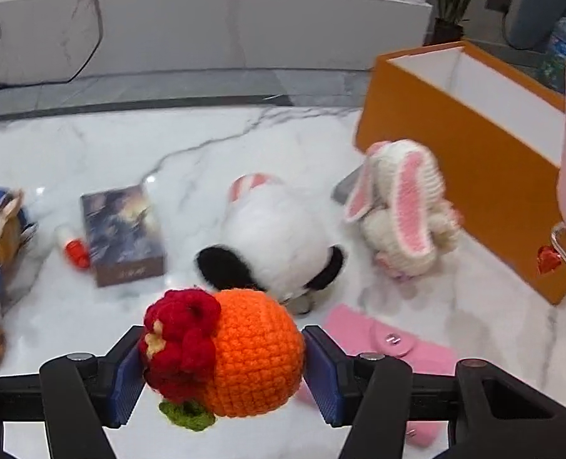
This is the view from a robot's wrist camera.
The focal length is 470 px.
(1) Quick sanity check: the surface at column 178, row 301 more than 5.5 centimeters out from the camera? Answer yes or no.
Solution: Yes
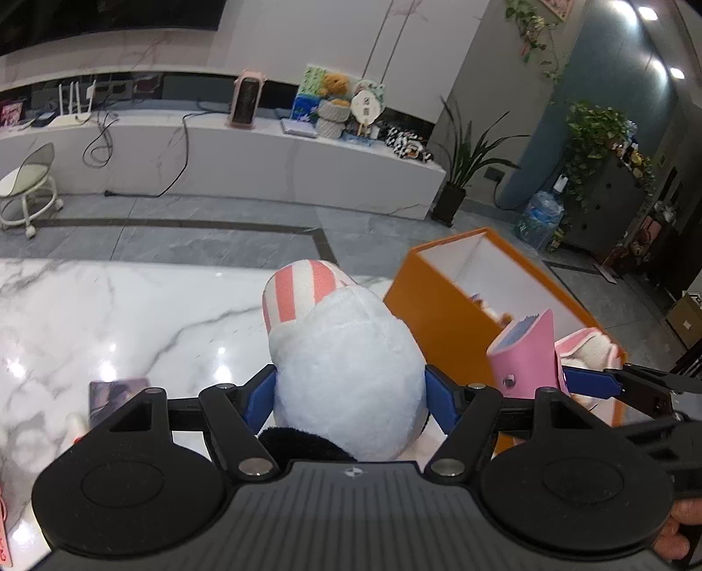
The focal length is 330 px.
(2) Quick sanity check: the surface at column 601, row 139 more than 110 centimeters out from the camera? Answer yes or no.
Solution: Yes
